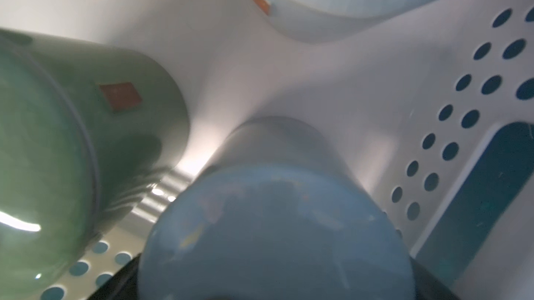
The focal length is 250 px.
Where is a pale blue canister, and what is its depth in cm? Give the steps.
Location: (272, 237)
Endpoints: (147, 240), (402, 240)
Span in pixels = 402 − 147 = 255 px
Physical span ≈ 6.9 cm
Depth = focal length × physical span / span in pixels = 250 × 6.9 / 255 = 6.8 cm
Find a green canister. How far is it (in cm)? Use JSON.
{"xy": [24, 153], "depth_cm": 6.1}
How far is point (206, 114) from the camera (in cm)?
14.7
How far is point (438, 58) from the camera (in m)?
0.135
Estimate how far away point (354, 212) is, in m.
0.062
